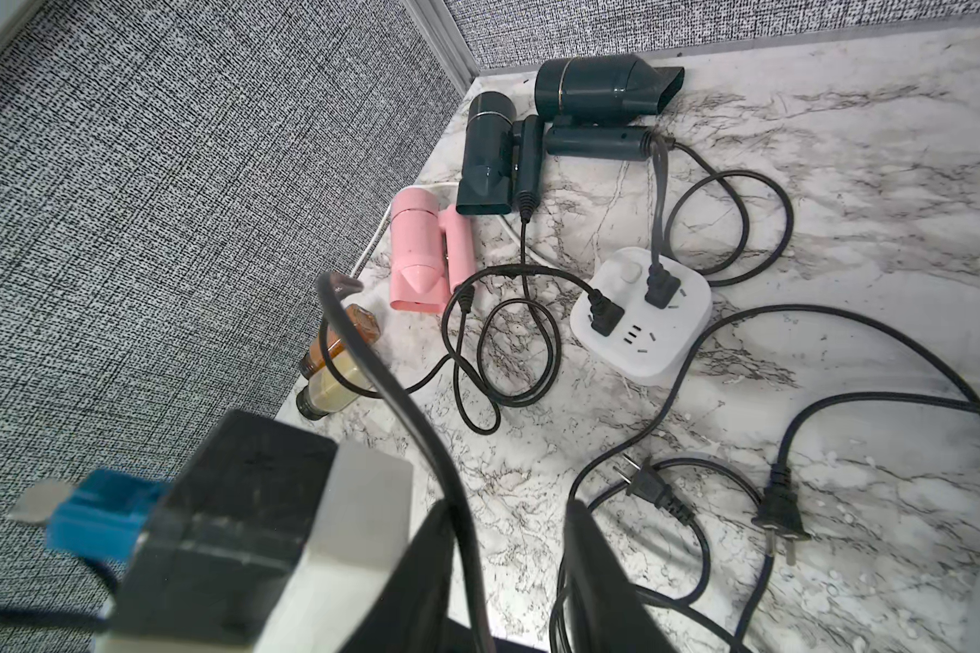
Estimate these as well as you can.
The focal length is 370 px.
**What's the forward offset of the white power strip seen at [644, 350] from the fingertips along the tool axis (meters)?**
About 0.195 m

**Would the gripper have to move left or right to meet the white power strip seen at [644, 350]?**
Right

**From the jaws, how far left or right is the two-prong plug seen at [778, 518] (meters)?**
Right 0.166 m

**How far are the fingers' ends from the black plug seen at [662, 284] (meters)?**
About 0.236 m

**Along the approach axis only, how far from the fingertips to the two-prong plug seen at [778, 518] (meters)?**
About 0.090 m

